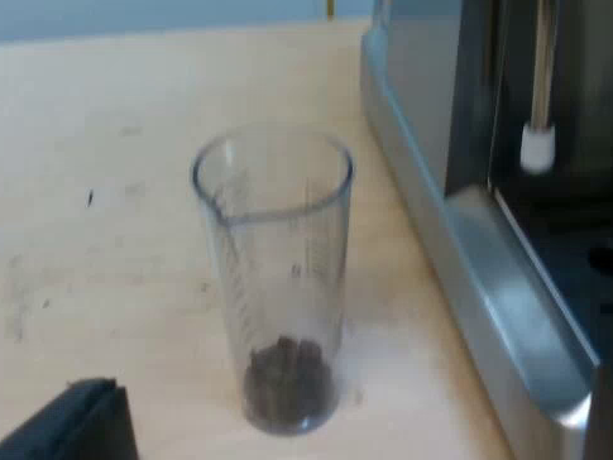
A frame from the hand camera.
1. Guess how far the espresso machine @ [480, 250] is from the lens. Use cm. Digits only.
30.6
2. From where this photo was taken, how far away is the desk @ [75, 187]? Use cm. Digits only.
43.8
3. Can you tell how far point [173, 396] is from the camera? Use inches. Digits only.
12.6
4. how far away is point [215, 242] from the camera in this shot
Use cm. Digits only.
24.1
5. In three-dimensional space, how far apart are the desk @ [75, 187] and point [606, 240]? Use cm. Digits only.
28.5
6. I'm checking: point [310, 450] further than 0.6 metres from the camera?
No
